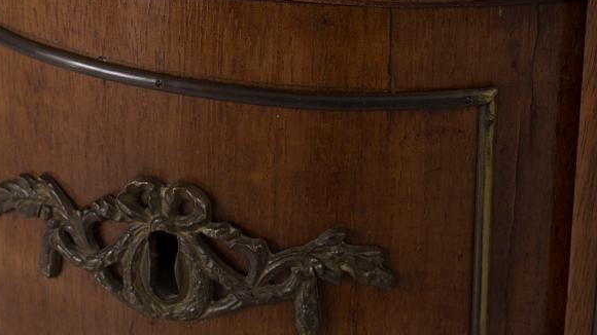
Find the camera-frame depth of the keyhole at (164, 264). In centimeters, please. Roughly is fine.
67 cm
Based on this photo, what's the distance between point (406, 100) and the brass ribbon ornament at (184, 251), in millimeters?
72 mm
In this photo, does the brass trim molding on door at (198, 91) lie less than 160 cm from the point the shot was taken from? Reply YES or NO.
YES
